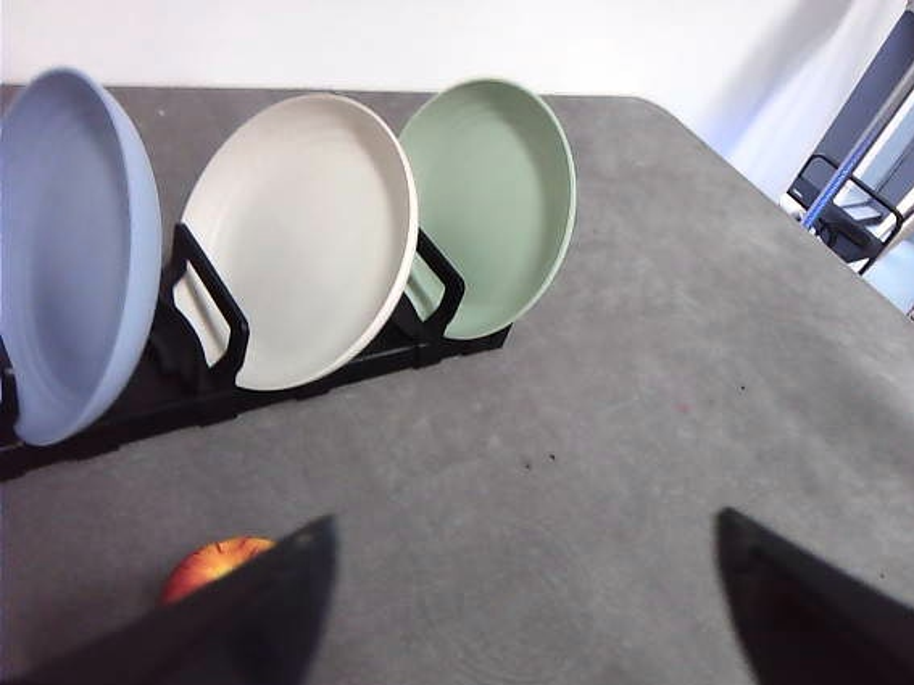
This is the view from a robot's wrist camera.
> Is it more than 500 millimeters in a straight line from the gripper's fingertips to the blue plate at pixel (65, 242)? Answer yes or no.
No.
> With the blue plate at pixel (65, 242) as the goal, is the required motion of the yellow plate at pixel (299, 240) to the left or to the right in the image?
Left.
